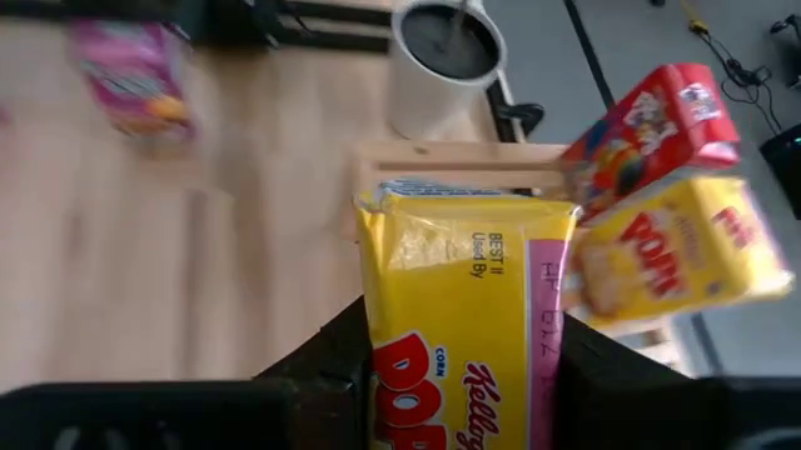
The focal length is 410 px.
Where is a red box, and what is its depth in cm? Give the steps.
Position in the image: (666, 136)
Edges: (563, 168), (725, 105)
Span in pixels = sqrt((725 - 563)^2 + (168 - 105)^2) = 174 px
Actual span ≈ 12.5 cm
Distance from the camera = focal length * actual span / span in pixels = 410 * 12.5 / 174 = 29.5 cm
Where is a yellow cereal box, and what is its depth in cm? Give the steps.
Position in the image: (463, 248)
Edges: (368, 315), (560, 315)
Span in pixels = 560 - 368 = 192 px
Actual span ≈ 3.2 cm
Distance from the camera = focal length * actual span / span in pixels = 410 * 3.2 / 192 = 6.8 cm
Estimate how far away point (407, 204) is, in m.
0.07
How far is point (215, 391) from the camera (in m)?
0.03
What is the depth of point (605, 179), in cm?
31.9
